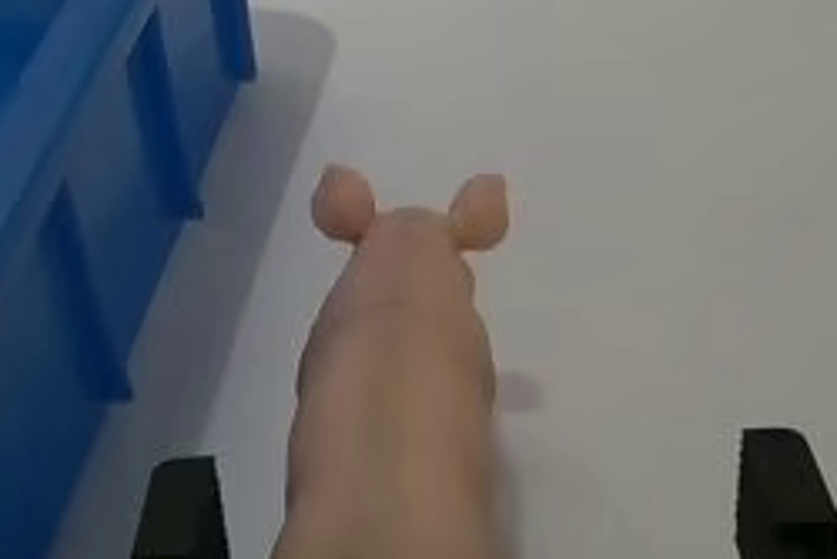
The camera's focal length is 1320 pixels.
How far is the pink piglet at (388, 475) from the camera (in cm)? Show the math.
Physical span ≈ 2.7 cm
Edge pixels: (289, 475), (500, 475)
Span in the image = 500 − 289 = 211 px
Depth = focal length × physical span / span in the image = 1320 × 2.7 / 211 = 16.9 cm
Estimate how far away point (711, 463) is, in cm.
22.7
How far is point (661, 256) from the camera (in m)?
0.27
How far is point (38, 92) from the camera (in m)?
0.19
